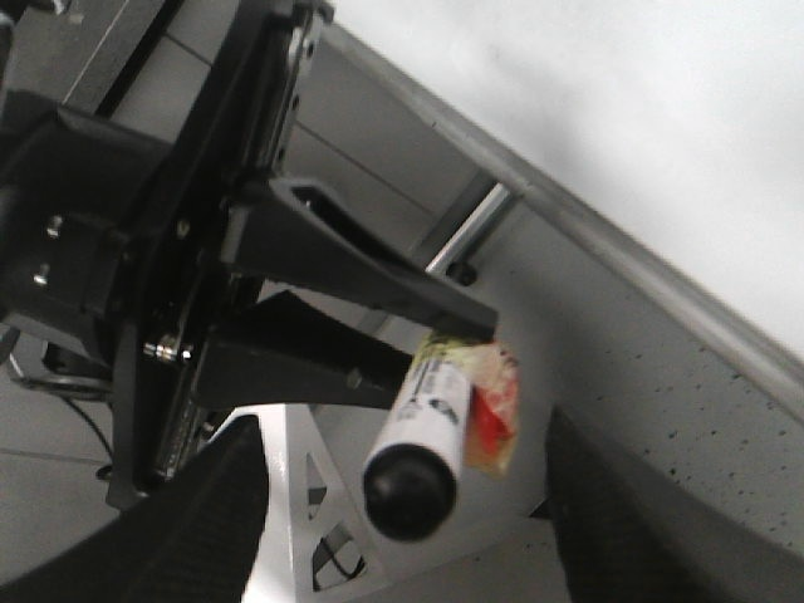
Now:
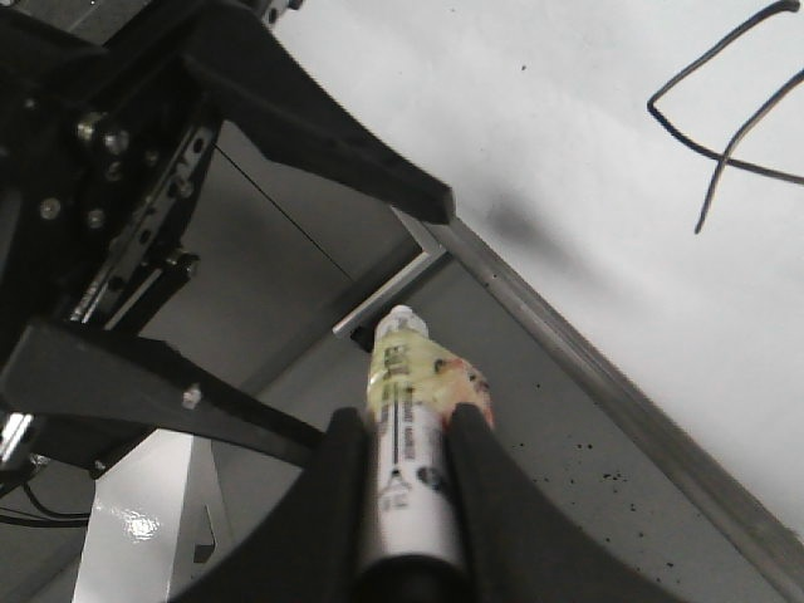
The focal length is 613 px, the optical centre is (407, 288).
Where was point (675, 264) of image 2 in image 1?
[713, 129]
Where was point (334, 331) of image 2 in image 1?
[428, 270]
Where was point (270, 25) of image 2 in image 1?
moved
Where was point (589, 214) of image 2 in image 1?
[612, 90]
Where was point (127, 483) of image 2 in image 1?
hidden
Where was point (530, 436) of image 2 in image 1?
[646, 346]
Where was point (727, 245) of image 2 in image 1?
[769, 92]
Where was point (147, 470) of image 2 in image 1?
hidden
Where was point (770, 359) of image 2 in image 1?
out of view
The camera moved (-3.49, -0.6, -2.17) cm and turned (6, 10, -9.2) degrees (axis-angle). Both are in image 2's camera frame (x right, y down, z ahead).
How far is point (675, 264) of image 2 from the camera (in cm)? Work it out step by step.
In image 1: (713, 129)
Lens distortion: small
Corrected for the turn = (713, 129) rotated by (-6, -10, 9.2) degrees = (600, 242)
Shift in x = 600 - 675 = -75 px
Pixels from centre = 600 - 407 = 193 px
Depth = (focal length * move right - pixels from centre * move ahead) / shift = (613 * (-3.49) - 193 * (-2.17)) / (-75) = (-2139.37 - (-418.81)) / (-75) = -1720.56 / (-75) = 22.9 cm
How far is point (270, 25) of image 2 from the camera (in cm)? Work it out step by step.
In image 1: it moved, so can't triangulate
Depth: about 17.8 cm
